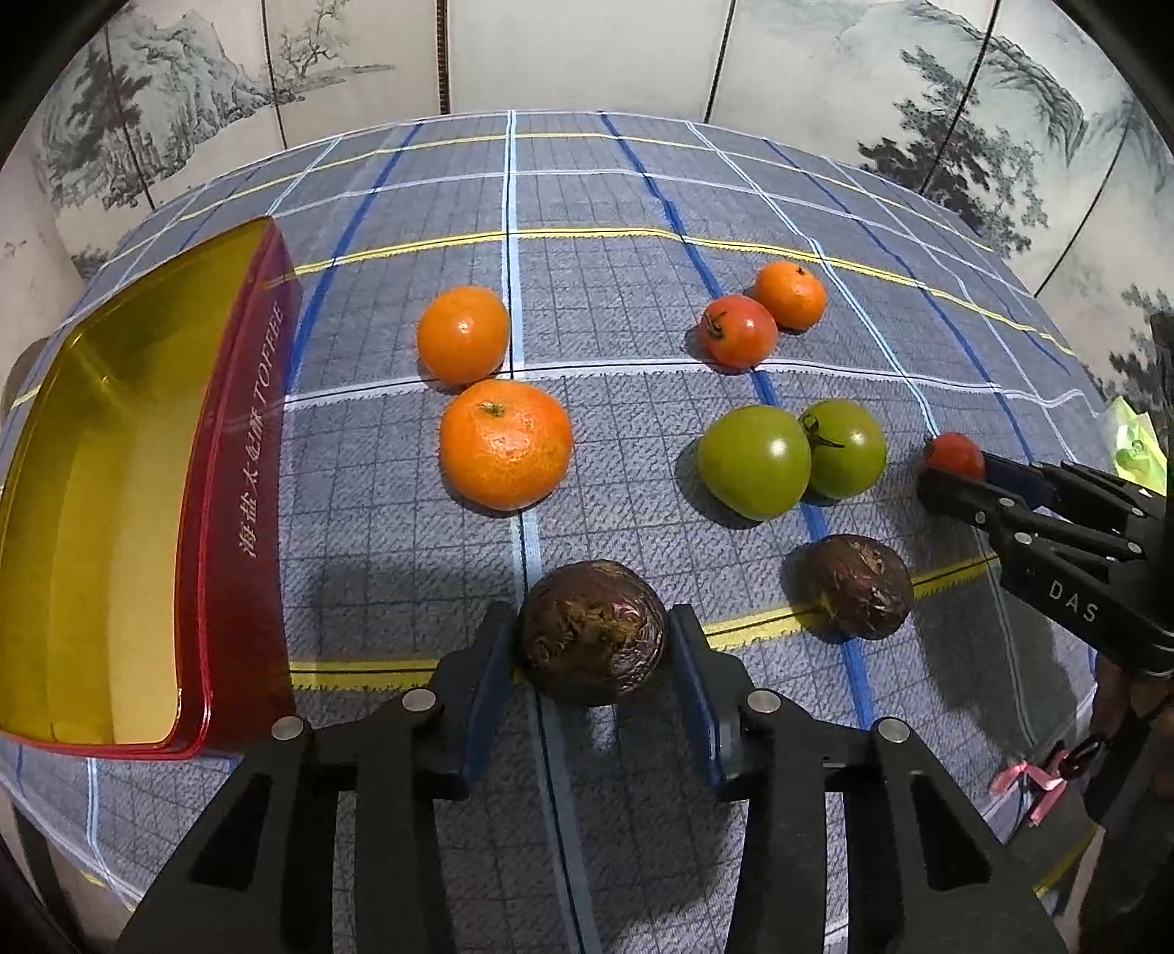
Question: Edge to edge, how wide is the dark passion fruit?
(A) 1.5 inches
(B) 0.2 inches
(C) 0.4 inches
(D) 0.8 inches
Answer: (A)

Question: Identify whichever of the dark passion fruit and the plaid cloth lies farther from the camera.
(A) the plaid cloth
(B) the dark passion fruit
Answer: (A)

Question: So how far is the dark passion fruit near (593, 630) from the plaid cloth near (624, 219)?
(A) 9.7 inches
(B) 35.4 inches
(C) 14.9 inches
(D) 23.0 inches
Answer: (A)

